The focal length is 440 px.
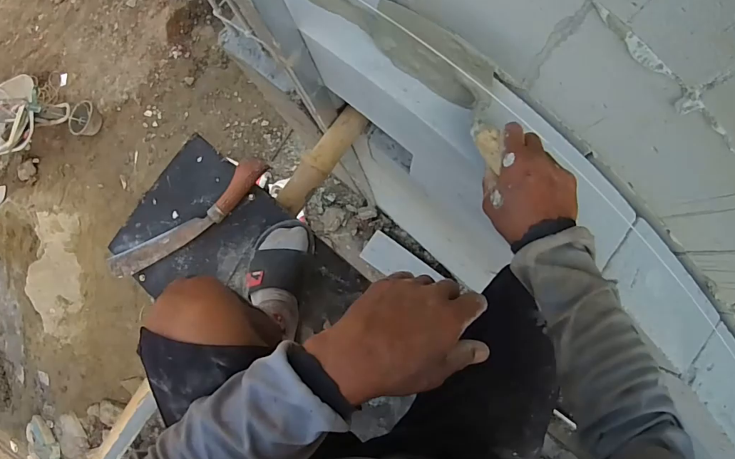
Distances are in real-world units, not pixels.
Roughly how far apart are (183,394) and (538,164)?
0.36 meters

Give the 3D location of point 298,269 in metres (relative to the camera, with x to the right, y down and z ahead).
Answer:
(-0.115, 0.066, 0.728)

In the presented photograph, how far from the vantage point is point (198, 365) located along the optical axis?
12.27 inches

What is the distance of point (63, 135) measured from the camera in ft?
9.75

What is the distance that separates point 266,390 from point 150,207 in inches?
24.83

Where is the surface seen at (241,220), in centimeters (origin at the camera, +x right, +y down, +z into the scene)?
(-22.7, -1.7, 77.5)

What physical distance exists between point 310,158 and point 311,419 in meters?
0.64

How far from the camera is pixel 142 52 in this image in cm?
302.5

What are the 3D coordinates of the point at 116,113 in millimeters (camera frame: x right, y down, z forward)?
(-1987, -935, 3009)

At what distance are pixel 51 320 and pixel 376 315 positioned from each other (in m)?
3.44

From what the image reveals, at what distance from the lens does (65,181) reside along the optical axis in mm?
2958

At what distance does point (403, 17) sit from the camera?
15.99 inches

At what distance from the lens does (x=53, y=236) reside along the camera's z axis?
105.53 inches

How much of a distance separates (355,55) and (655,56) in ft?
1.07

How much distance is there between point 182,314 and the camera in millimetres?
318

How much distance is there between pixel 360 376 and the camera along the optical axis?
0.875 ft

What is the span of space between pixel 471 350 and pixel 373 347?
0.313 feet

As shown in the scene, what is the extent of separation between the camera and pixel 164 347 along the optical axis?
31.6cm
